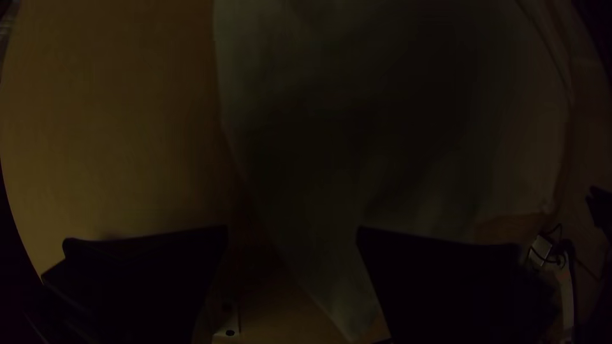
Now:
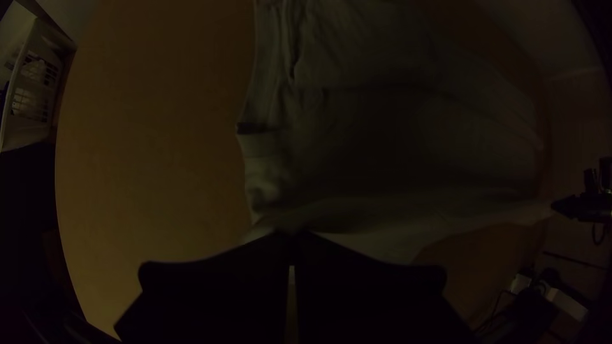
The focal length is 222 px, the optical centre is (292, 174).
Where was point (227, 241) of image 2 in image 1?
[165, 37]
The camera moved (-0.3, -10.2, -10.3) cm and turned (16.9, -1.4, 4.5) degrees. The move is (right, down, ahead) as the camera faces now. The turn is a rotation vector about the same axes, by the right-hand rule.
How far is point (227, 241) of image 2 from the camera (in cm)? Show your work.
Match in image 1: (165, 37)
Lens distortion: too large to triangulate
Depth ≈ 20.1 cm
